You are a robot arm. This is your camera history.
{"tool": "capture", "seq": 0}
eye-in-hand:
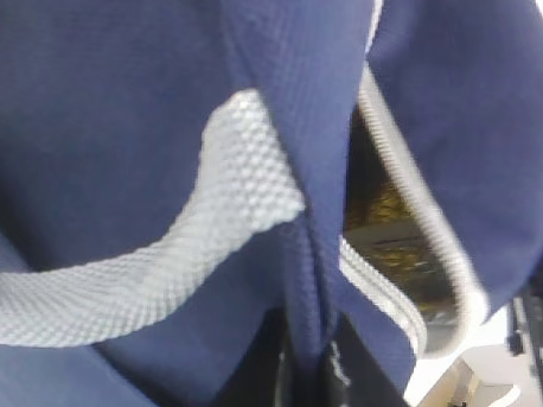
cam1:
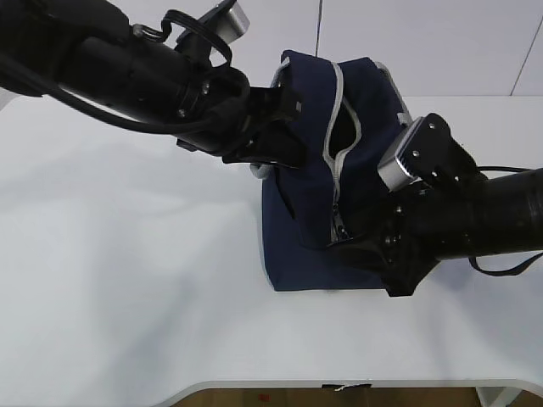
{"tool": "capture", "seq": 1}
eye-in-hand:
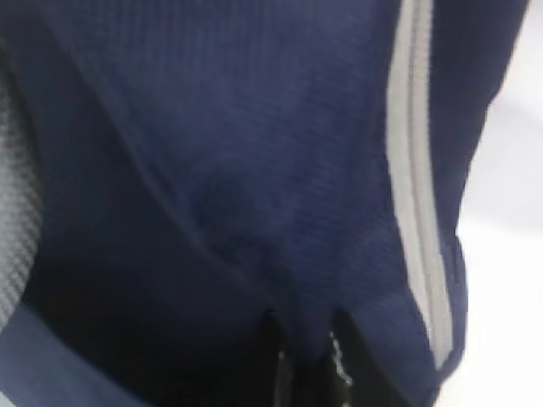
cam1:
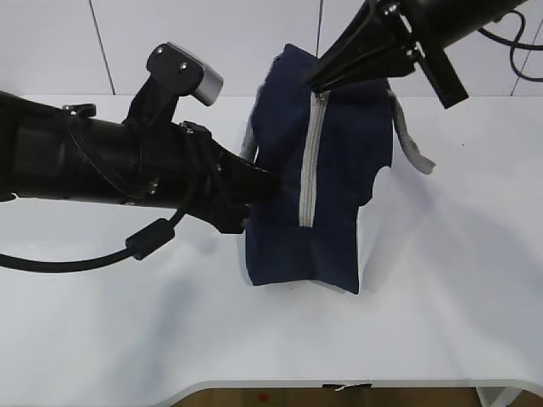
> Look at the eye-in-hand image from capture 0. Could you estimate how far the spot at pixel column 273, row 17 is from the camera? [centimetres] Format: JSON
{"result_cm": 8.5}
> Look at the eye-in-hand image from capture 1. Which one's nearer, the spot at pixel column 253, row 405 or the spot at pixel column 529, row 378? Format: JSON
{"result": "spot at pixel column 253, row 405"}
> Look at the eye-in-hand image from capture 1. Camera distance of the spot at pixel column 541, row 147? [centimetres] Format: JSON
{"result_cm": 35.1}
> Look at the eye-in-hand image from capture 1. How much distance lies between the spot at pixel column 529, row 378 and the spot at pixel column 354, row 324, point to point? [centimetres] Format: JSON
{"result_cm": 18.9}
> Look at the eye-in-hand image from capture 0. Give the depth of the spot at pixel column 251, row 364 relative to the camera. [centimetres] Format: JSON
{"result_cm": 9.3}
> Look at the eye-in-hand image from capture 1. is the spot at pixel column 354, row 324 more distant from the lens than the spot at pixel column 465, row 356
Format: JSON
{"result": false}
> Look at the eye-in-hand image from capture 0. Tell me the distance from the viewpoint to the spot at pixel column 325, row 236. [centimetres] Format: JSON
{"result_cm": 9.0}
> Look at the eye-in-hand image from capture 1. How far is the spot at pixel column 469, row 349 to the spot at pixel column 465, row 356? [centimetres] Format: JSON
{"result_cm": 0.4}
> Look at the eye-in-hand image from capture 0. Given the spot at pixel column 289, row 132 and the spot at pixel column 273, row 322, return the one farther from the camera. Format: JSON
{"result": "spot at pixel column 273, row 322"}
